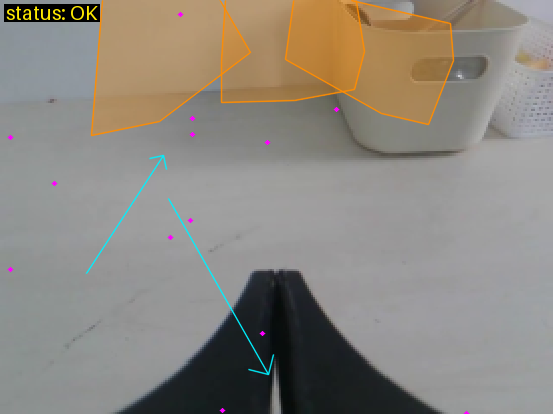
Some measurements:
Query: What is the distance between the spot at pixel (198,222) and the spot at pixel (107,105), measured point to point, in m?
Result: 0.321
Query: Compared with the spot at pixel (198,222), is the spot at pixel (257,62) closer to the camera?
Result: Nope
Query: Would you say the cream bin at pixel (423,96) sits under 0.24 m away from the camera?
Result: Nope
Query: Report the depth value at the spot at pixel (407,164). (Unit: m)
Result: 0.479
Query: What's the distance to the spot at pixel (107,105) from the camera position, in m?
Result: 0.628
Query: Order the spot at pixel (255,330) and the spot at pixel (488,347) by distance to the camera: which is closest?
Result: spot at pixel (255,330)
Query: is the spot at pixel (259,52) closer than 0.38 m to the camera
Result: Nope
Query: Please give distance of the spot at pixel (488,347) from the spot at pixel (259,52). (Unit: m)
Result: 0.493
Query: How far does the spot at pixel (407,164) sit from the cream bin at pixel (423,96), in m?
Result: 0.077
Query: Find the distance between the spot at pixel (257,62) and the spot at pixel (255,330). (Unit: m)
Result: 0.602
